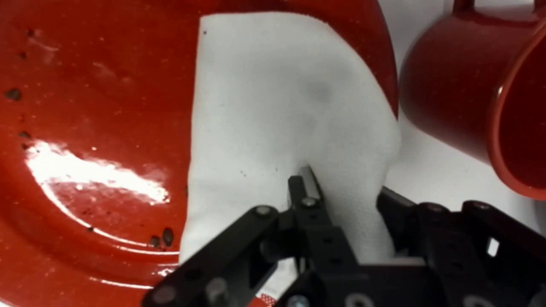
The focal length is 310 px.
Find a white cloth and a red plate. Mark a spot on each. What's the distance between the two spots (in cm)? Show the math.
White cloth: at (273, 98), depth ~ 15.8 cm
Red plate: at (119, 106), depth ~ 17.4 cm
Offset in the image plane ~ 8.5 cm
Depth offset = 17.4 - 15.8 = 1.6 cm
Straight-line distance = sqrt(offset in the image plane**2 + depth offset**2) = sqrt(8.5**2 + 1.6**2) = 8.6 cm
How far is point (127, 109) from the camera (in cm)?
17.5
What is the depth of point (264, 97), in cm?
15.9
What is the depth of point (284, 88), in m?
0.156
